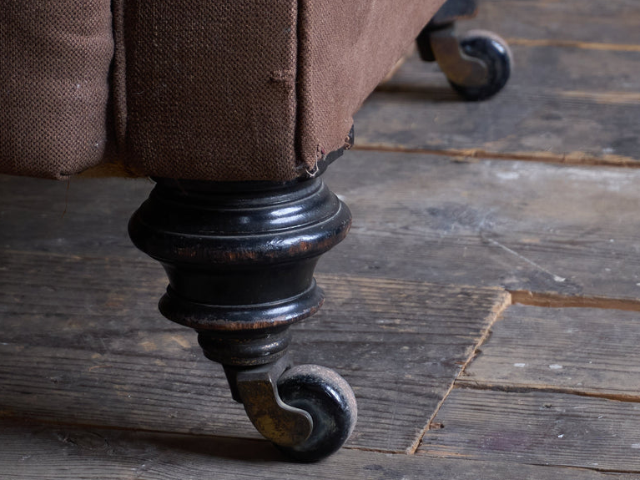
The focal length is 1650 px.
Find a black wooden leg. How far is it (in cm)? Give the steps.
Location: (254, 294)
Endpoints: (201, 181), (319, 457)
Span in pixels = sqrt((319 - 201)**2 + (457 - 181)**2) = 300 px
Actual span ~ 13.4 cm
Depth = focal length * actual span / span in pixels = 1650 * 13.4 / 300 = 73.7 cm
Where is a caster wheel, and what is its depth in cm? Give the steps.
Location: (320, 410)
Endpoints: (313, 365), (325, 456)
Span in pixels = sqrt((325 - 313)**2 + (456 - 365)**2) = 92 px
Actual span ~ 4.2 cm
Depth = focal length * actual span / span in pixels = 1650 * 4.2 / 92 = 75.3 cm
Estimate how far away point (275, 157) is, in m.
0.696
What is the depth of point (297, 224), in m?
0.725
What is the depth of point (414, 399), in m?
0.814
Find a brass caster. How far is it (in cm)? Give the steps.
Location: (299, 408)
Endpoints: (236, 379), (351, 432)
Span in pixels = sqrt((351 - 236)**2 + (432 - 379)**2) = 127 px
Actual span ~ 5.8 cm
Depth = focal length * actual span / span in pixels = 1650 * 5.8 / 127 = 75.4 cm
